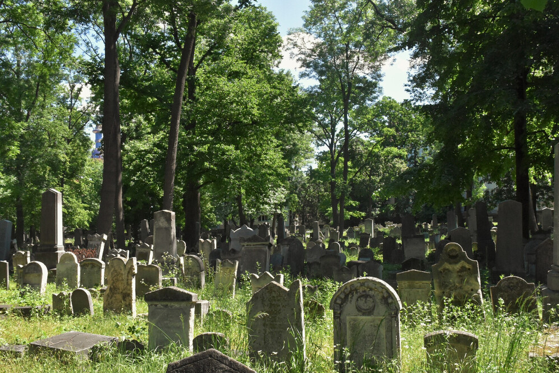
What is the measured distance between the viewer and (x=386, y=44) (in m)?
25.1

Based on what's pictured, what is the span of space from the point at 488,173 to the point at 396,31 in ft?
24.4

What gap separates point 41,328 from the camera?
769 cm

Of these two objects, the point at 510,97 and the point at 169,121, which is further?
the point at 169,121

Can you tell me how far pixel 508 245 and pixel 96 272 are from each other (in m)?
9.47

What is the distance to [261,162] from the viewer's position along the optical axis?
23922 millimetres

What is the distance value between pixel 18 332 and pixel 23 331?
76 mm

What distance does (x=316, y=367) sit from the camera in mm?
5469

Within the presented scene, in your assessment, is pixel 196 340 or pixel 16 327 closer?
pixel 196 340

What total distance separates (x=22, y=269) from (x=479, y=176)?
48.1 feet

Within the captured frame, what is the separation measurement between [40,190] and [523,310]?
26.5 metres

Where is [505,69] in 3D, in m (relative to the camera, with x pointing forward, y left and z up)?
(13.41, -5.86, 3.04)

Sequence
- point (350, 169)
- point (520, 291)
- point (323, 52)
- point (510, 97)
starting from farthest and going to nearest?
point (350, 169) → point (323, 52) → point (510, 97) → point (520, 291)

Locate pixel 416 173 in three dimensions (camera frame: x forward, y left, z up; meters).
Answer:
(16.26, -4.31, 0.42)

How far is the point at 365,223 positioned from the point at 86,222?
60.9 ft

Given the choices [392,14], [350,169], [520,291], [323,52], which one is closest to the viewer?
[520,291]

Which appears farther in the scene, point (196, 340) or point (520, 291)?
point (520, 291)

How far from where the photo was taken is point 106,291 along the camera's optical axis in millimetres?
8778

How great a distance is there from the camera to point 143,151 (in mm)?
22802

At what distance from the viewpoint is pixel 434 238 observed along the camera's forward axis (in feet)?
70.1

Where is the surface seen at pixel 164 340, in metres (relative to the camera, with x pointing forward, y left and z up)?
(6.28, 1.39, -1.87)

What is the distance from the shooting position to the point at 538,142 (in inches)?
634

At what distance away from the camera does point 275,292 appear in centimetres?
589
